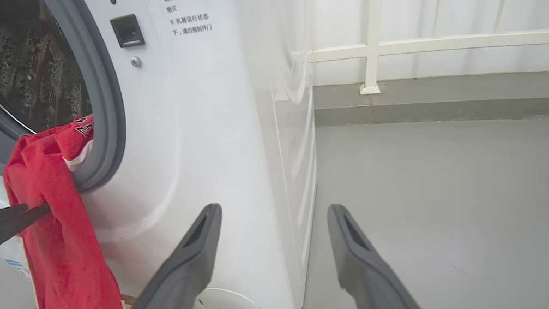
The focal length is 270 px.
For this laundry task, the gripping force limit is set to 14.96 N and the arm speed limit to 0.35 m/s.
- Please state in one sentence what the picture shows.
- The picture shows a red garment hanging from the round opening of a white front-loading machine, with gripper fingers visible at the edges of the view.
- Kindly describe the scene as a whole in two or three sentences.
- A white front-loading machine stands on the left, with red fabric draped out of its round, grey-rimmed opening. To the right is a smooth grey floor, bordered by a low raised ledge with a pale railing fixed to it. Two dark gripper fingers extend into view from the bottom, and another dark tip is visible near the fabric at the left edge.
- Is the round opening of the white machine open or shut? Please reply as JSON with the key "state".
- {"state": "open"}
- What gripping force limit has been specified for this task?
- The gripping force limit is 14.96 N.
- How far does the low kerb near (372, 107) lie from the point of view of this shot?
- 997 millimetres
